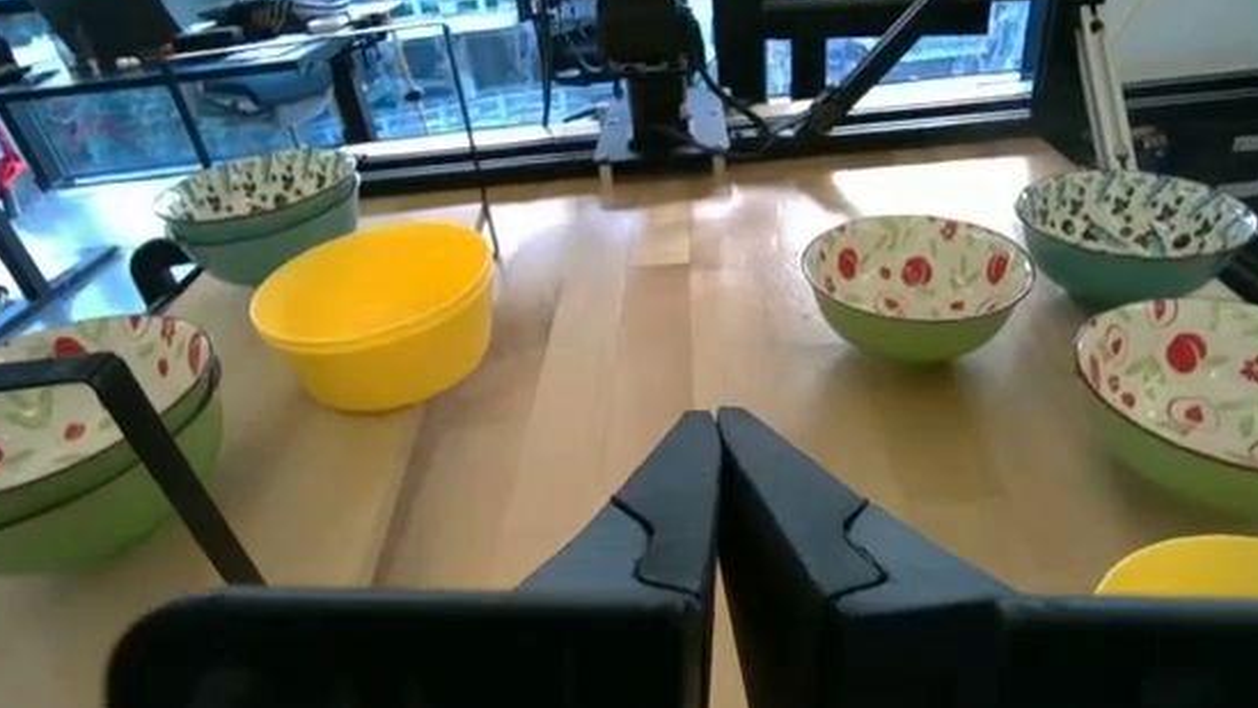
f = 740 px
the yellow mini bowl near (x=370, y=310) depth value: 40.6 cm.
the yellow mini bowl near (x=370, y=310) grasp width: 10.1 cm.
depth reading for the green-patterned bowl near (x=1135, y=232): 46.4 cm.
